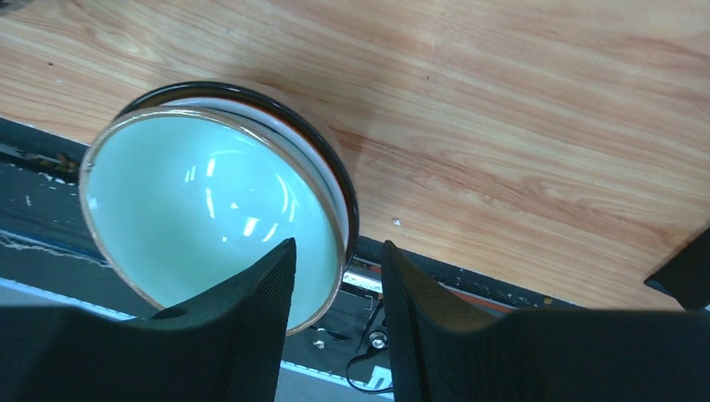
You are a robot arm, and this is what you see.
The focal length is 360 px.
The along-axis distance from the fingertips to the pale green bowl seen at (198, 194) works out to 39mm.
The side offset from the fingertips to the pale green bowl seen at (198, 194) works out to 72mm to the left.
